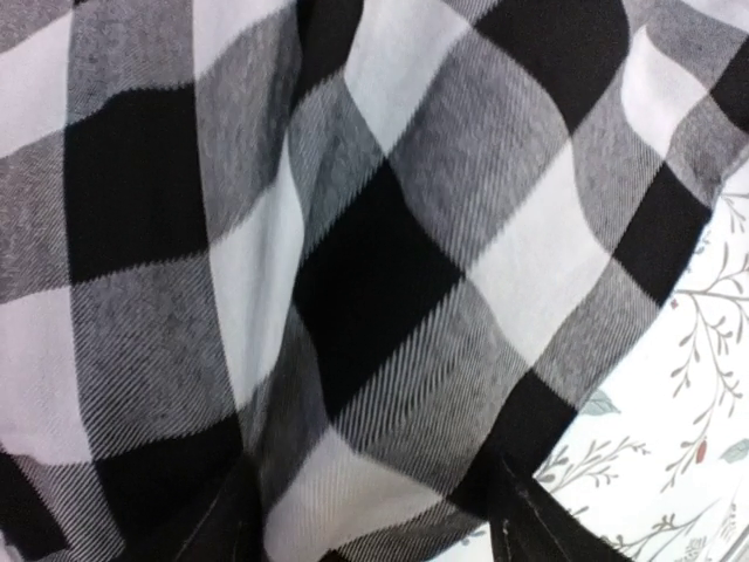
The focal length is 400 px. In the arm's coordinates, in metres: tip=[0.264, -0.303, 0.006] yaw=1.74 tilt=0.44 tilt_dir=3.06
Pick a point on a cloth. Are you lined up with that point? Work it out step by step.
Cloth: at (351, 269)
Spot straight below the gripper: (372, 477)
Offset right in the picture ≈ -0.004 m
Offset up in the picture ≈ 0.053 m
Picture right, in the arm's axes = (cos(yaw), sin(yaw)) = (cos(1.74), sin(1.74)) = (-0.168, 0.986)
Picture up, in the arm's axes = (-sin(yaw), cos(yaw)) = (-0.986, -0.168)
Move = offset right × picture right + offset up × picture up = -0.004 × (-0.168, 0.986) + 0.053 × (-0.986, -0.168) = (-0.052, -0.013) m
New position = tip + move = (0.264, -0.303) + (-0.052, -0.013) = (0.212, -0.316) m
Length of the move = √((-0.052)² + (-0.013)²) = 0.054 m
Lined up (within 0.02 m)? 0.054 ≥ 0.02, so no
